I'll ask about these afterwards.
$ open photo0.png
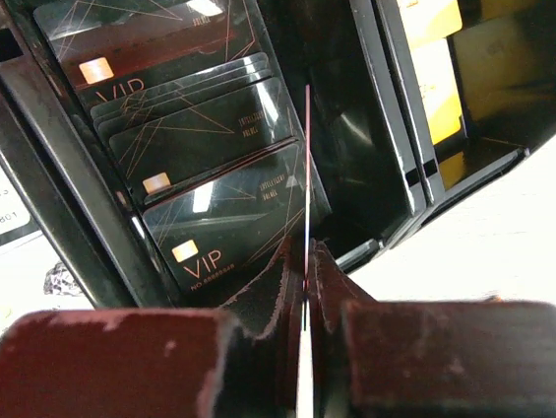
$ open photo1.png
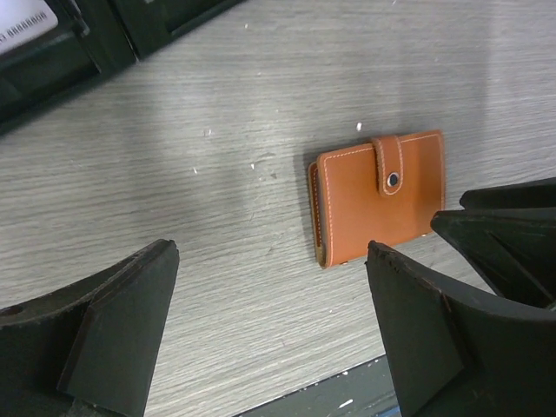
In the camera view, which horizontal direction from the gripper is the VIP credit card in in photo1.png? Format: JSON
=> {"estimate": "left"}
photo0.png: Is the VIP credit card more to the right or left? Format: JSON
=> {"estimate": "left"}
